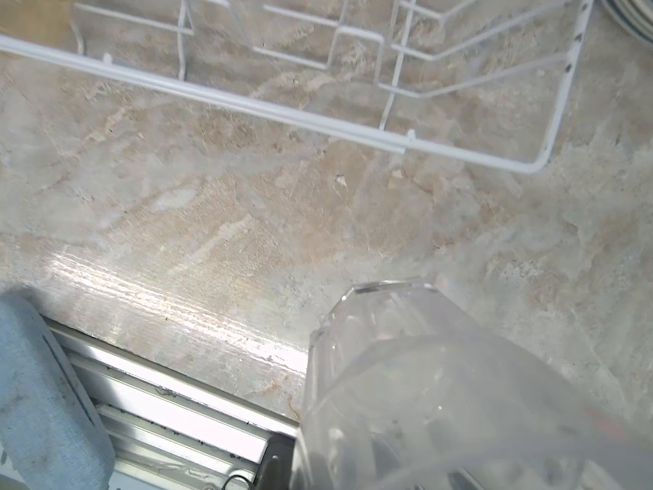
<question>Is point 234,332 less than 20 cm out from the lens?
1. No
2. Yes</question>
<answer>1</answer>
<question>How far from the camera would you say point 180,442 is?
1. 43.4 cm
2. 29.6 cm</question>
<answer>2</answer>
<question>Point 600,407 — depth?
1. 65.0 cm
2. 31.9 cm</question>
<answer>2</answer>
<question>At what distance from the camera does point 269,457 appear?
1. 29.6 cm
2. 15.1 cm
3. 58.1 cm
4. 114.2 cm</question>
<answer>1</answer>
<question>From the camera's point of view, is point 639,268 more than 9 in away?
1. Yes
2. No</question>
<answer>1</answer>
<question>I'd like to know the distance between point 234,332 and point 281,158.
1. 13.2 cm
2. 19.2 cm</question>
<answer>1</answer>
